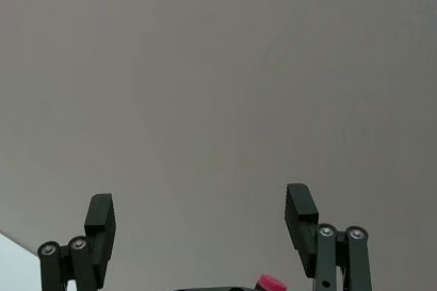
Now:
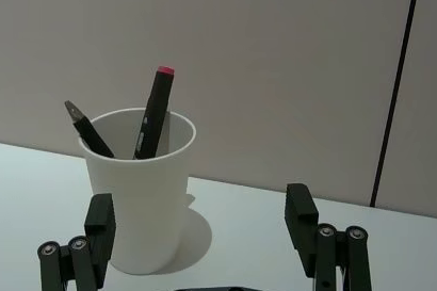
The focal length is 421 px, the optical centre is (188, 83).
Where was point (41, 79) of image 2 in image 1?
[119, 214]
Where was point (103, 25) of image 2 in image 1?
[205, 170]
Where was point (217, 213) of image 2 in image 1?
out of view
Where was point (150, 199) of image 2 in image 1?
out of view
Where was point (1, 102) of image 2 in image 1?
[73, 226]
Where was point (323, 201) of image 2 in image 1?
out of view
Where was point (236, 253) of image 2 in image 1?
out of view
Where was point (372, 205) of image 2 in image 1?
out of view
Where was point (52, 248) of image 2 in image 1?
on the gripper
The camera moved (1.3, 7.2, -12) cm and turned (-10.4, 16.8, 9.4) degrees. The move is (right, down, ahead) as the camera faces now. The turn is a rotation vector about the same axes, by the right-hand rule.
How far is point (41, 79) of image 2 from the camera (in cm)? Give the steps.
Same point in image 1: (119, 214)
Lens distortion: small
Corrected for the turn = (119, 214) rotated by (10.4, -16.8, -9.4) degrees = (6, 162)
Parallax in y = 162 − 79 = 83 px
Pixels from centre = 162 − 83 = 79 px
Depth = (focal length × move down − pixels from centre × move ahead) ÷ parallax = (421 × 7.2 − 79 × (-12)) ÷ 83 = (3031.2 − (-948)) ÷ 83 = 3979.2 ÷ 83 = 47.9 cm
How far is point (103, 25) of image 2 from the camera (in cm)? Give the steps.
Same point in image 1: (205, 170)
Lens distortion: small
Corrected for the turn = (205, 170) rotated by (10.4, -16.8, -9.4) degrees = (88, 100)
Parallax in y = 100 − 25 = 75 px
Pixels from centre = 100 − 83 = 17 px
Depth = (focal length × move down − pixels from centre × move ahead) ÷ parallax = (421 × 7.2 − 17 × (-12)) ÷ 75 = (3031.2 − (-204)) ÷ 75 = 3235.2 ÷ 75 = 43.1 cm
